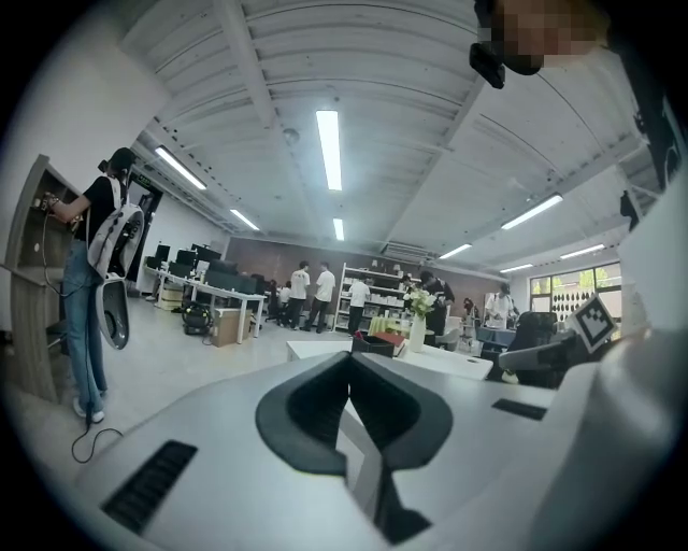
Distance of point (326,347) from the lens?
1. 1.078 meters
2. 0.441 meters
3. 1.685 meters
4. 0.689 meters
4

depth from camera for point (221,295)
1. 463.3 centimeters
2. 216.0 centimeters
2

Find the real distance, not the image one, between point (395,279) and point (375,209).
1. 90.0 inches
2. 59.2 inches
1

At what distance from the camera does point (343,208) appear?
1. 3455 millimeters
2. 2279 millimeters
1

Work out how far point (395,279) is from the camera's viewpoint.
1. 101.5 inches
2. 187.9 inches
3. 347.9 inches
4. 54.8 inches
2

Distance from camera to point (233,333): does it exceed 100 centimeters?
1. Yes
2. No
1

